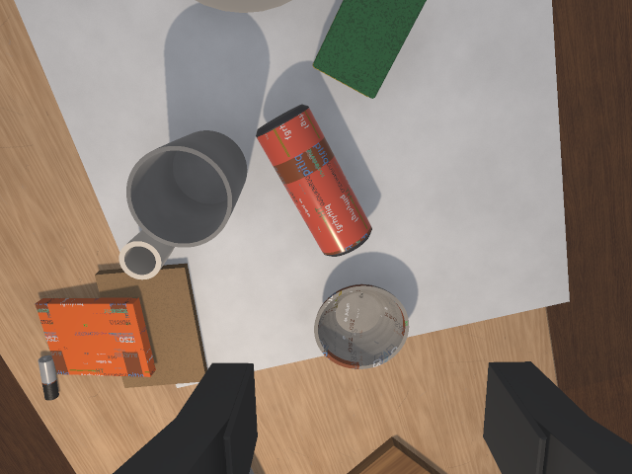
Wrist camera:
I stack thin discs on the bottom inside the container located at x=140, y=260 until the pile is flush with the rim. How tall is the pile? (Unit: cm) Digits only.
5

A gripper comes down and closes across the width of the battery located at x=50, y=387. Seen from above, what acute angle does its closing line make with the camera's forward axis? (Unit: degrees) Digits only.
87

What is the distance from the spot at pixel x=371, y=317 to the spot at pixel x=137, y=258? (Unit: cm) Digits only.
25

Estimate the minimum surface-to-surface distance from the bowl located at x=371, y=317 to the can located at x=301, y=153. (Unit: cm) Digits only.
4

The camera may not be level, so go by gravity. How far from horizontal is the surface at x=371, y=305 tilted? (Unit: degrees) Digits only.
1

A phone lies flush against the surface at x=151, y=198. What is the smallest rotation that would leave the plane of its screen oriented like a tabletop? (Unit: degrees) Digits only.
89

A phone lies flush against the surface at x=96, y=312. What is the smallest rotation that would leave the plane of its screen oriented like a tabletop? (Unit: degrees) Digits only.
10

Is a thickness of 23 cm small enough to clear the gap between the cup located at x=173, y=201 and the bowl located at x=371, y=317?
No.

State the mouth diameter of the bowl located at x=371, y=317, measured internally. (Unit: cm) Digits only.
9

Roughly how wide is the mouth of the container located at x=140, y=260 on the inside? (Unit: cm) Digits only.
3

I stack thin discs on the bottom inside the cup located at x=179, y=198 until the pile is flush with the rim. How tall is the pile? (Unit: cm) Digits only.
10

